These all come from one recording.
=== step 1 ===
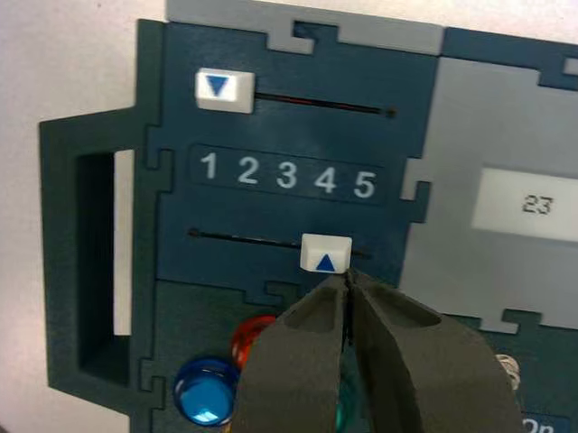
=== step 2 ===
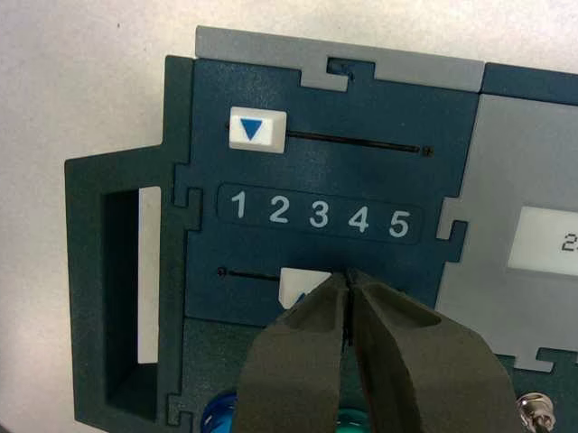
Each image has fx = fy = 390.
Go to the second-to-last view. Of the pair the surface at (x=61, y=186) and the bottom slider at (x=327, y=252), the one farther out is the surface at (x=61, y=186).
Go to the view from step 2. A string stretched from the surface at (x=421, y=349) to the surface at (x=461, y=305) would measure 8.3 centimeters.
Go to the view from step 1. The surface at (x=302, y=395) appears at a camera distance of 7.0 centimeters.
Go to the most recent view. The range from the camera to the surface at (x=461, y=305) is 14.7 centimeters.
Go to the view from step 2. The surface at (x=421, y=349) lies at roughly 7.6 centimeters from the camera.
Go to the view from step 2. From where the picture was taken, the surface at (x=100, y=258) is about 15.9 centimeters away.
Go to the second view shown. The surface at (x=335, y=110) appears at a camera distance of 13.4 centimeters.
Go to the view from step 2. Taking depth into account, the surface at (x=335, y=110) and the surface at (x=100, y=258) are 10.8 centimeters apart.
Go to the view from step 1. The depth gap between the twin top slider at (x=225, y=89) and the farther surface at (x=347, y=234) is 2.3 centimeters.
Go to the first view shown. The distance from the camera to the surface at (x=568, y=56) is 12.9 centimeters.
